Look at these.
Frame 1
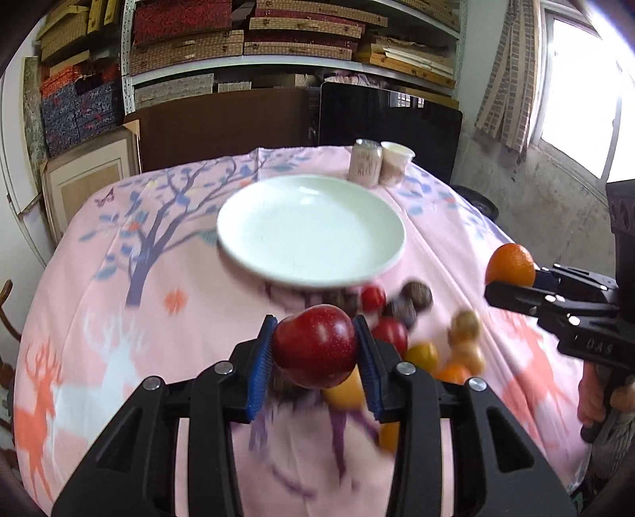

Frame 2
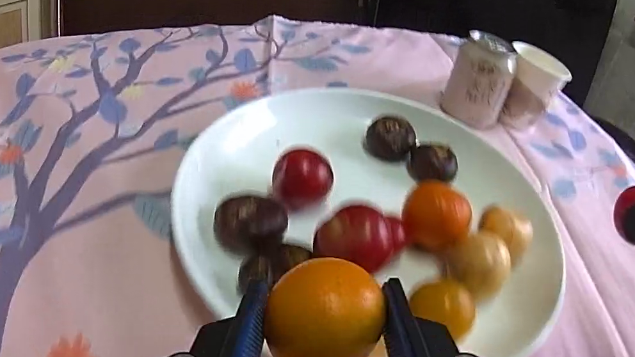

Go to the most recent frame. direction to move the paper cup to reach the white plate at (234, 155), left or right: left
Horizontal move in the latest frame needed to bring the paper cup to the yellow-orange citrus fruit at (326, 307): left.
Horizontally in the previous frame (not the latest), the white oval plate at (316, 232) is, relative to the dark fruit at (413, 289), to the left.
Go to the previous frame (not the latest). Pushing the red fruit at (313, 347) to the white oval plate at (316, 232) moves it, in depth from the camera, farther
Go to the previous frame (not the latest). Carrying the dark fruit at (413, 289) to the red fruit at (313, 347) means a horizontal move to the left in the frame.
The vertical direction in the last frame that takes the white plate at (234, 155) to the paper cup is up.
